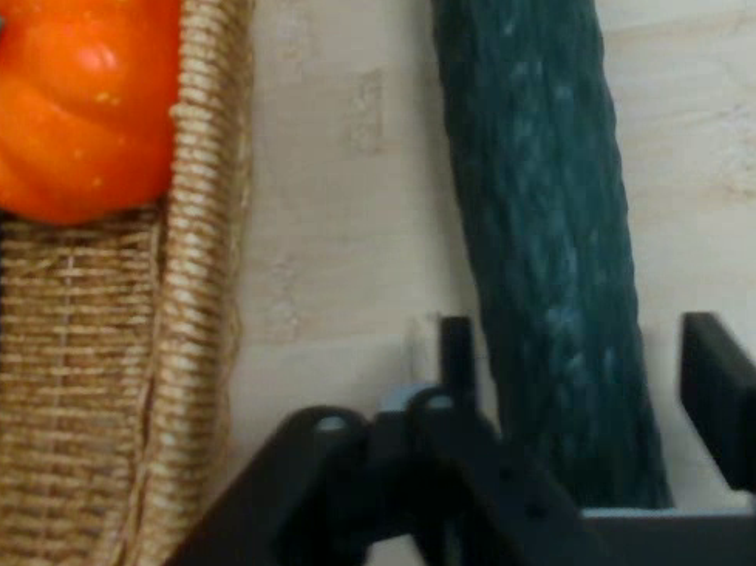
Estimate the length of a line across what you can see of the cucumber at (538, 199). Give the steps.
Physical size ≈ 3.5 cm
Endpoints: (461, 210), (624, 187)
Size in pixels = √((624 - 461)² + (210 - 187)²) = 165 px
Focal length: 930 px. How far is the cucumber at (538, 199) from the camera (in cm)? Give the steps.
Depth = focal length · physical size / size in pixels = 930 · 3.5 / 165 = 19.7 cm
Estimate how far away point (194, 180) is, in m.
0.181
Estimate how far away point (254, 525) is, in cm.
11.5
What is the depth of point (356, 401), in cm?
24.0
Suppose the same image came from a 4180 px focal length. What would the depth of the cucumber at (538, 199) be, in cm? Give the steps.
Depth = focal length · physical size / size in pixels = 4180 · 3.5 / 165 = 88.7 cm
